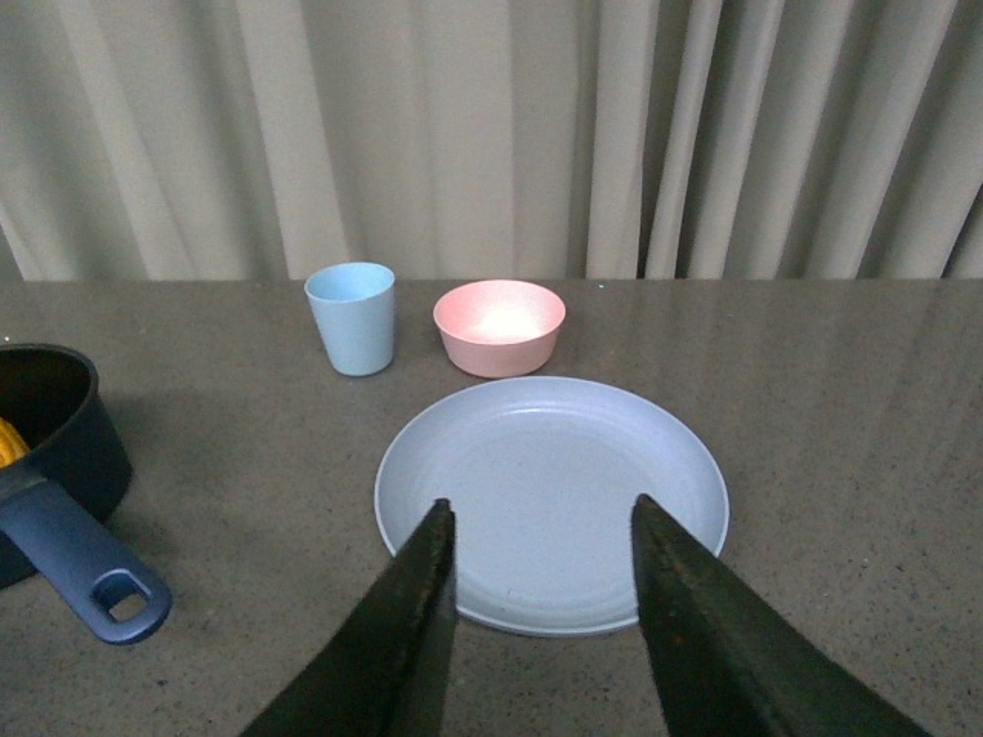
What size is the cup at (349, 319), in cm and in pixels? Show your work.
Actual size ≈ 10.2 cm
Edges: (349, 263), (349, 375)
Size in the image = 375 - 263 = 112 px
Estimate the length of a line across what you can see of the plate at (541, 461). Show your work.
Actual size ≈ 21.8 cm
Edges: (375, 505), (728, 505)
Size in the image = 728 - 375 = 353 px
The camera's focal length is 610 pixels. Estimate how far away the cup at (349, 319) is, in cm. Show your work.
Distance = focal length × actual size / size in the image = 610 × 10.2 / 112 = 55.6 cm
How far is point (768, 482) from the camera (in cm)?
43.0
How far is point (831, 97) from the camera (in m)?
0.608
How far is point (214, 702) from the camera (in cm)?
30.6
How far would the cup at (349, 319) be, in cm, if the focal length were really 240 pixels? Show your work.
Distance = focal length × actual size / size in the image = 240 × 10.2 / 112 = 21.9 cm
